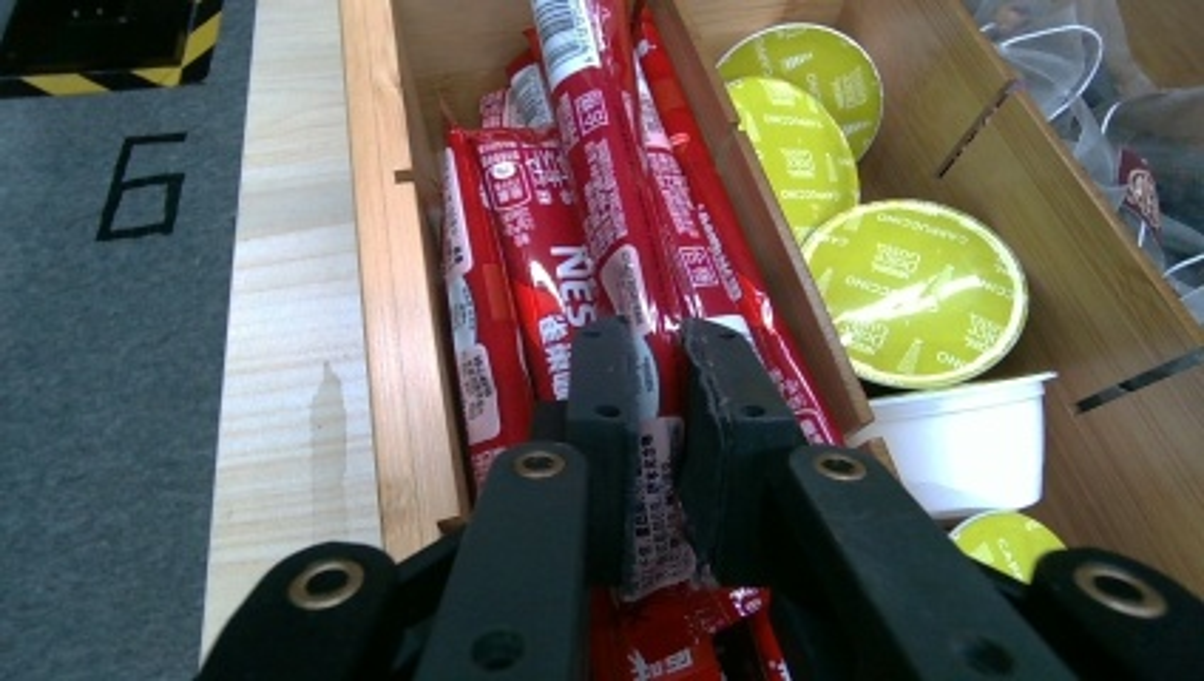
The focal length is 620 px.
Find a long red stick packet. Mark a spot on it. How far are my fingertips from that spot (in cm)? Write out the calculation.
Where the fingertips would meet: at (654, 381), depth ~ 11.4 cm
Long red stick packet: at (486, 347), depth ~ 10.9 cm
Forward = object depth - fingertip depth = 10.9 - 11.4 = -0.5 cm
Right of the fingertips ~ -3.0 cm
Down from the fingertips ~ -0.6 cm
Distance = sqrt(forward**2 + right**2 + down**2) = sqrt((-0.5)**2 + (-3.0)**2 + (-0.6)**2) = 3.1 cm
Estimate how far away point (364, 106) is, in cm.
13.1
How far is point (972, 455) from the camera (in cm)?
12.7
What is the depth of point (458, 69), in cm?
17.9
